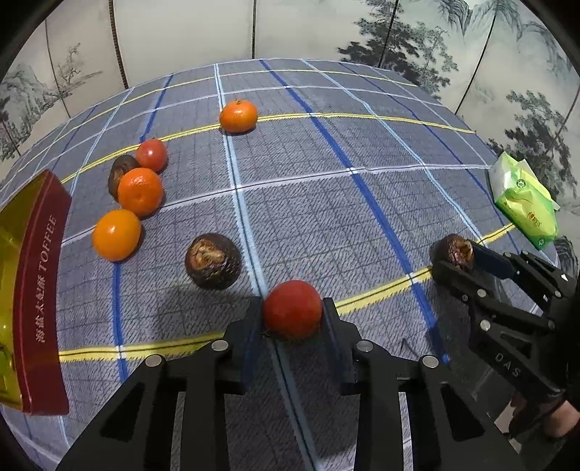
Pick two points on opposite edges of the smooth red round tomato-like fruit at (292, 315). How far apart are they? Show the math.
Real size ≈ 3.0 cm
Endpoints: (292, 280), (292, 340)
Size in the image = 340 - 280 = 60 px
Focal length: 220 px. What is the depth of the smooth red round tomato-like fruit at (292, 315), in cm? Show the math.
Distance = focal length * real size / size in the image = 220 * 3.0 / 60 = 11.0 cm
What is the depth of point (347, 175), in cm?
18.9
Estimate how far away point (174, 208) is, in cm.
15.7
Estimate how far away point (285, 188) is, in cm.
17.5
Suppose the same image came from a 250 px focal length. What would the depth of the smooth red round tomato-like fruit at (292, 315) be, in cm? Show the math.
Distance = focal length * real size / size in the image = 250 * 3.0 / 60 = 12.5 cm
